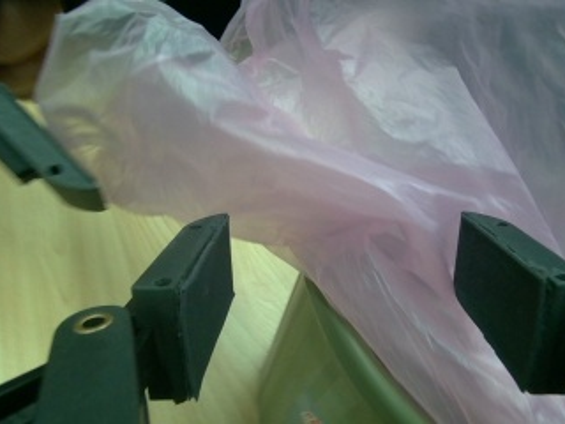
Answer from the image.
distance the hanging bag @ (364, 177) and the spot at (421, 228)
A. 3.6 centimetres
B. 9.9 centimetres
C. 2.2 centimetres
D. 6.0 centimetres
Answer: C
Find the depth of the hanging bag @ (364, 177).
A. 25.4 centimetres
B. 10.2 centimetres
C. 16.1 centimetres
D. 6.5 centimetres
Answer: B
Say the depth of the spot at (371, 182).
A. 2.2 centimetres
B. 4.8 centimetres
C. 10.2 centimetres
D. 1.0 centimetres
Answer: C
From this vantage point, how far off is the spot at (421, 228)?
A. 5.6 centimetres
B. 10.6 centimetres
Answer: B
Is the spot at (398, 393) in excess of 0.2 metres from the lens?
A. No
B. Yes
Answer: A
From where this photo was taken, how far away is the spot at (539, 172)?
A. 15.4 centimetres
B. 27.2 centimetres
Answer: A
